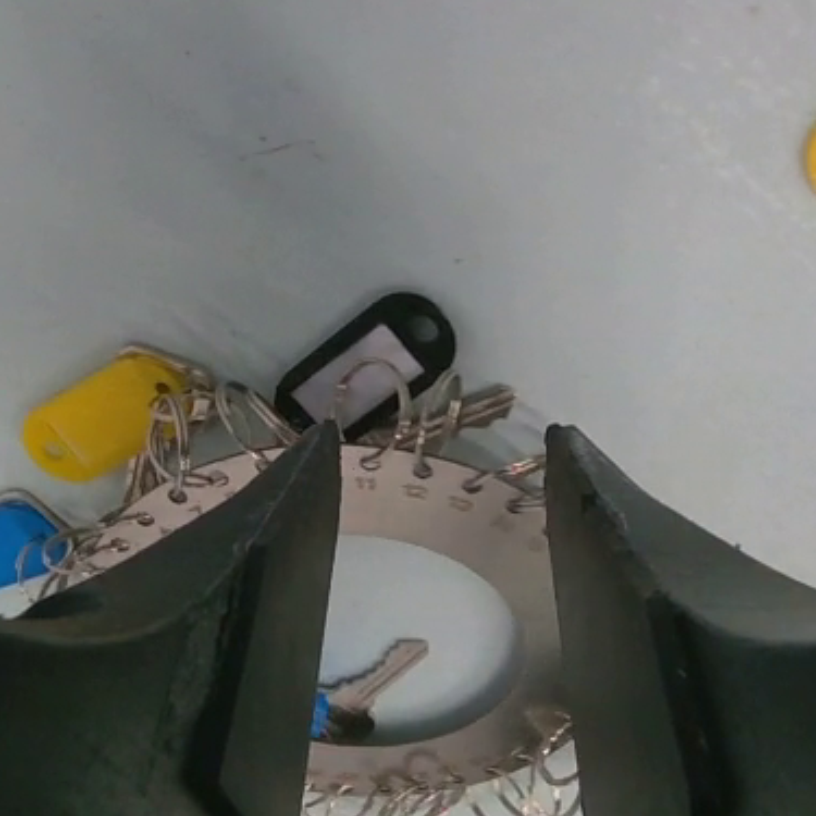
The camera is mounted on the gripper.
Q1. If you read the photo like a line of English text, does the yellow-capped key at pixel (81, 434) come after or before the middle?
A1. Before.

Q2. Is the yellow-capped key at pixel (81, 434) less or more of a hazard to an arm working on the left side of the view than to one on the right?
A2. More.

